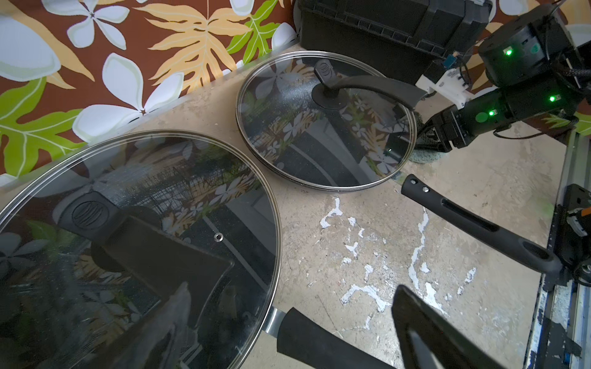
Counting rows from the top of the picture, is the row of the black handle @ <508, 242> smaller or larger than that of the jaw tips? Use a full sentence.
The row number is smaller for the black handle @ <508, 242>.
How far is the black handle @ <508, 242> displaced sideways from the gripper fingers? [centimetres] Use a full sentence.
The left-right offset of the black handle @ <508, 242> with respect to the end effector is 24.3 cm to the right.
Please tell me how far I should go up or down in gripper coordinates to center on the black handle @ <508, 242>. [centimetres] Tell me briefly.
Go 7.6 cm down.
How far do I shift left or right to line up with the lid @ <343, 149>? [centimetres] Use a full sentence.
To line the gripper up with the lid @ <343, 149>, it needs to move 7.4 cm to the right.
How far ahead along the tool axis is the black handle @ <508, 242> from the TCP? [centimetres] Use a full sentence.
The fingertips would come level with the black handle @ <508, 242> after a forward move of 11.7 cm.
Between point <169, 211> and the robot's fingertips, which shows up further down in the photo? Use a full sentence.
In the photo, the robot's fingertips appear further down.
